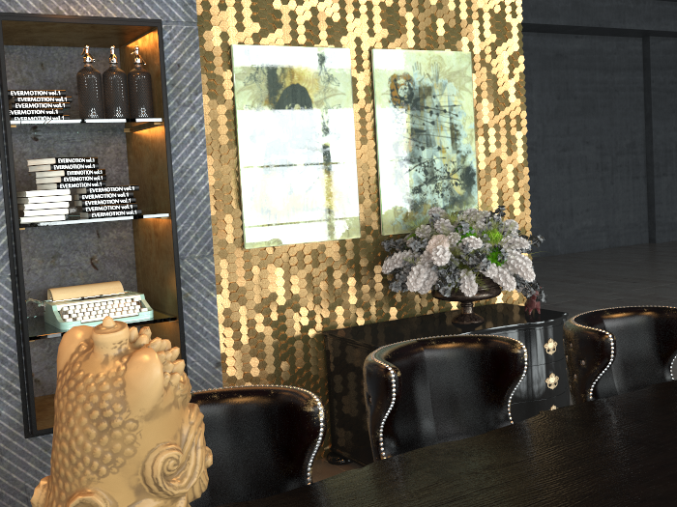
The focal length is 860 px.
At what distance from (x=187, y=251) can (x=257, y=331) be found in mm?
715

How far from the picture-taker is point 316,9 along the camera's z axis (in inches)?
186

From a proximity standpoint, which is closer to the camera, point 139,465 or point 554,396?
point 139,465

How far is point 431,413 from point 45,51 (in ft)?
9.71

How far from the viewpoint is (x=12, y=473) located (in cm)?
382

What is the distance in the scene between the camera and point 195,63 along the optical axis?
4.13 metres

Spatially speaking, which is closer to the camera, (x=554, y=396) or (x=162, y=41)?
(x=162, y=41)

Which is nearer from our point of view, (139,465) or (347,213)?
(139,465)

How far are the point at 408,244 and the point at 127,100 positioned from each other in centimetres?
170

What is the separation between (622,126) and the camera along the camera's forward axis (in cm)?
1543

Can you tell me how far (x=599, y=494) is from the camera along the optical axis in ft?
5.65

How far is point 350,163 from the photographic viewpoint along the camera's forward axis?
4.84 meters

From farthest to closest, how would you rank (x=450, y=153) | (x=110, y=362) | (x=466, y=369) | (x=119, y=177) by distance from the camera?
(x=450, y=153) → (x=119, y=177) → (x=466, y=369) → (x=110, y=362)

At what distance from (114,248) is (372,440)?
8.65 ft

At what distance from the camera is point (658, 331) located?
281cm

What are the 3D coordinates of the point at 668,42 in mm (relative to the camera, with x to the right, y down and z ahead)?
(6144, -3940, 15682)

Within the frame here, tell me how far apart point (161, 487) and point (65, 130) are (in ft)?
11.8

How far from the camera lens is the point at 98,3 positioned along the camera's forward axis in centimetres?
389

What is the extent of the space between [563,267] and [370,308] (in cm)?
857

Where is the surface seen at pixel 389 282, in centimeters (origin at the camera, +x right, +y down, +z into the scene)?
(27, 16, 461)

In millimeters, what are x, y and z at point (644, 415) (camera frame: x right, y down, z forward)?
(801, 425, 2226)

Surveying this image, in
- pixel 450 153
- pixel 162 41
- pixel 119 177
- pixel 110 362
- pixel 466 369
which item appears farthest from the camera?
pixel 450 153

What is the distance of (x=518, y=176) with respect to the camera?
5493mm
